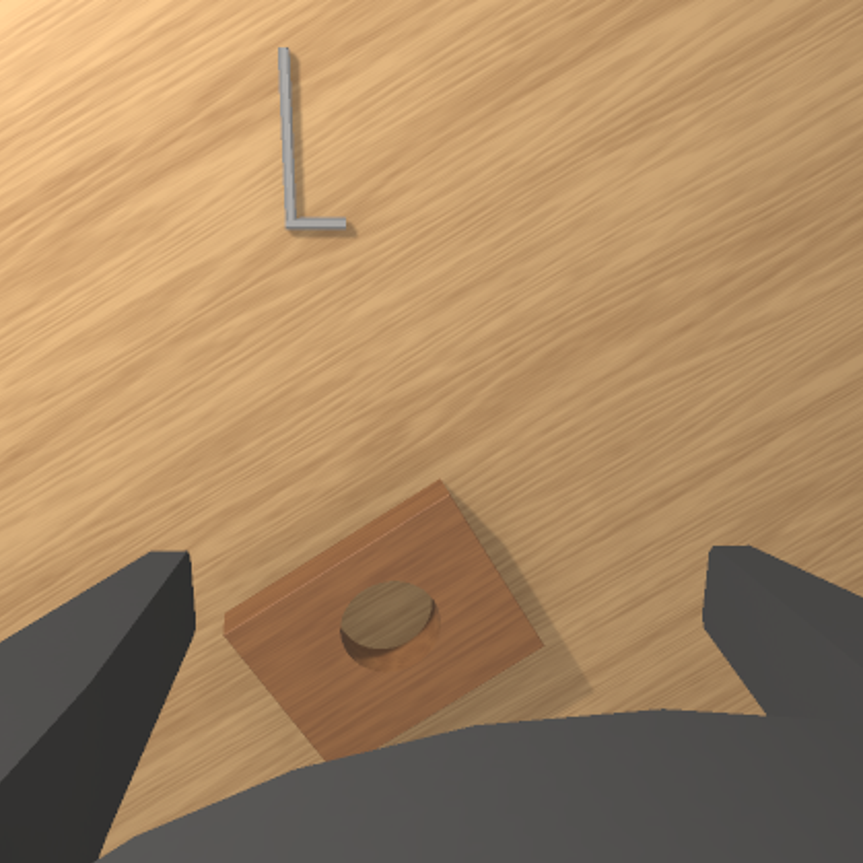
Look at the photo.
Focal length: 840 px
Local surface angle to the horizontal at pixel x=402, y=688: 0°
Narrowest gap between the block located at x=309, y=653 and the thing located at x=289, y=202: 0.110 m
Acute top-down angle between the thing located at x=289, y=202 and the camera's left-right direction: 89°
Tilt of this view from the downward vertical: 18°
